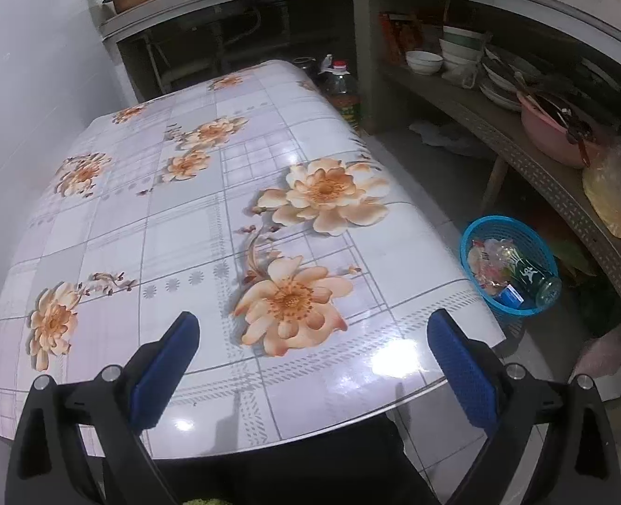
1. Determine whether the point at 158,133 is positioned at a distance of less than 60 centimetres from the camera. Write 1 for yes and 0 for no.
1
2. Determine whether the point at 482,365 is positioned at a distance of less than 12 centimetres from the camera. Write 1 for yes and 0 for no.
1
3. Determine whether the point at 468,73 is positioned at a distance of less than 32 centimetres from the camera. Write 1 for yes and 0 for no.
0
